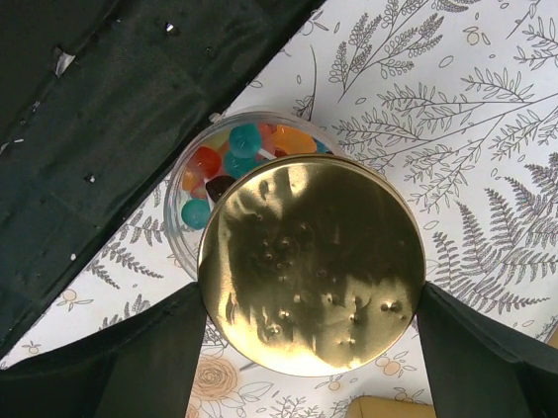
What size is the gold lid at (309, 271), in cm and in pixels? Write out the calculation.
Physical span ≈ 8.0 cm
Endpoints: (277, 369), (347, 159)
Apparent span = √((347 − 277)² + (369 − 159)²) = 221 px
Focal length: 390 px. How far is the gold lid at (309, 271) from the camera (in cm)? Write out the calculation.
Depth = focal length × physical span ÷ apparent span = 390 × 8.0 ÷ 221 = 14.1 cm
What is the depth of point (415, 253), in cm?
13.3
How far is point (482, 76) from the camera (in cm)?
20.2
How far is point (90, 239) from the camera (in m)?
0.224
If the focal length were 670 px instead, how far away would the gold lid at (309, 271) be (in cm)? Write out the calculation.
Depth = focal length × physical span ÷ apparent span = 670 × 8.0 ÷ 221 = 24.3 cm
